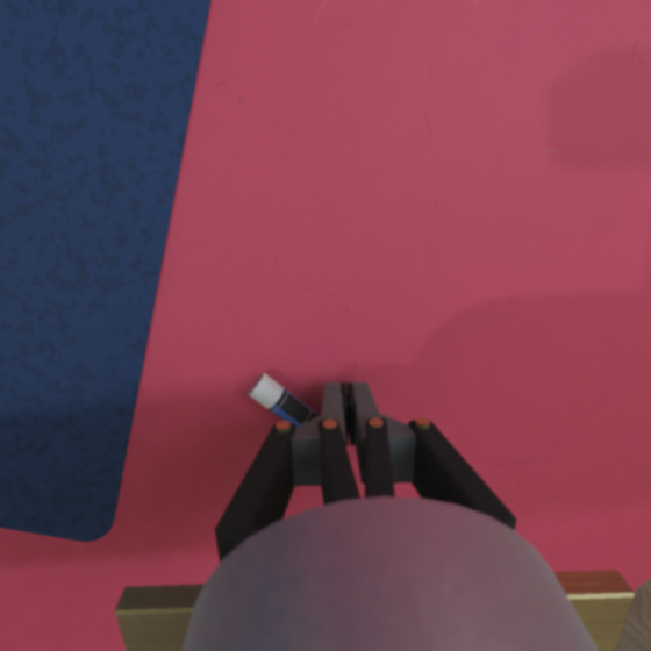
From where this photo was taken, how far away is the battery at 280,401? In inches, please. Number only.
6.5
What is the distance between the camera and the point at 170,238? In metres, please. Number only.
0.152
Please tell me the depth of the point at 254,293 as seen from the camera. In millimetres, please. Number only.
161
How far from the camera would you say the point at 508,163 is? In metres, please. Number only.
0.152
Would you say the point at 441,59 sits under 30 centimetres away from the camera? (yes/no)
yes
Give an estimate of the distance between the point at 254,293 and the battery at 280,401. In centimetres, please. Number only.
4.4
